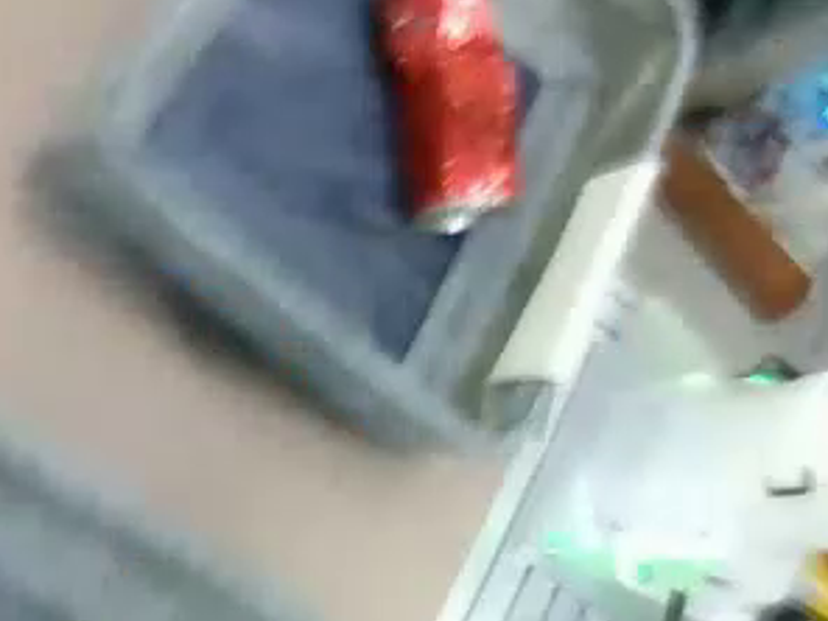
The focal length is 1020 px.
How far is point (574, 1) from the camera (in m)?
0.521
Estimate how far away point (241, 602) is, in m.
0.363
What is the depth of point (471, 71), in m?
0.467
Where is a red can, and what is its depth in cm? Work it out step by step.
Position in the image: (446, 48)
Edge pixels: (400, 107), (516, 89)
Size in pixels = sqrt((516 - 400)^2 + (107 - 89)^2) = 117 px
Actual size ≈ 5.8 cm
Depth = focal length * actual size / size in pixels = 1020 * 5.8 / 117 = 50.6 cm
